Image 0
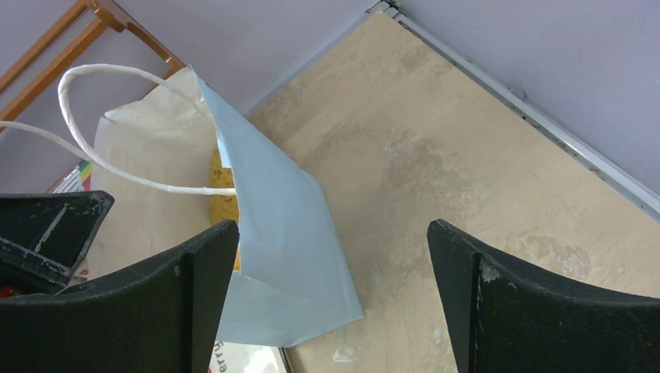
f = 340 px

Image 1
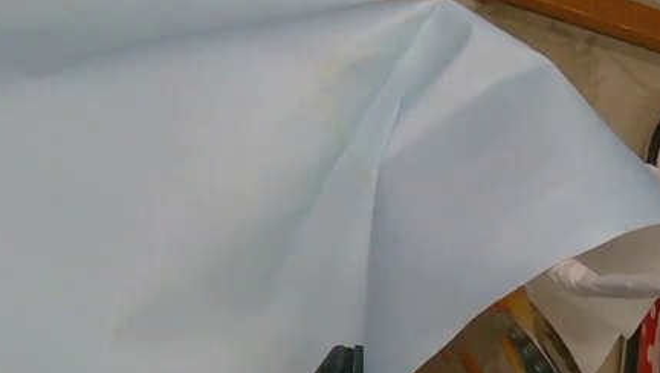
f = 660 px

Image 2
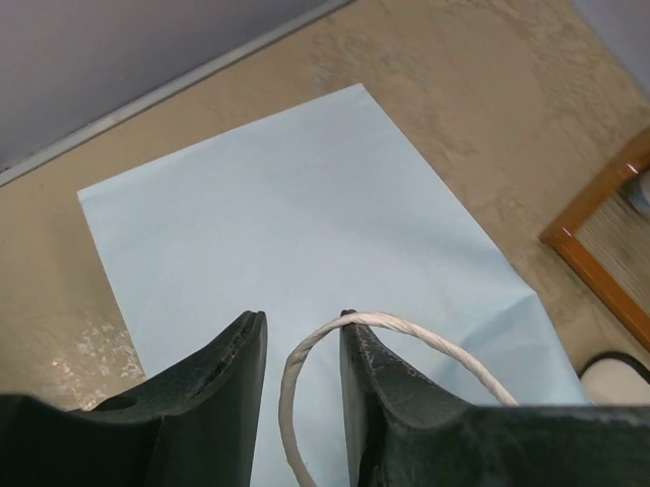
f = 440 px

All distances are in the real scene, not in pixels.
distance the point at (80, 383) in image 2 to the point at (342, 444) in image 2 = 21.5 cm
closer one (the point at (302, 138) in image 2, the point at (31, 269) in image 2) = The point at (31, 269) in image 2
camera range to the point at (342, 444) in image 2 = 35.1 cm
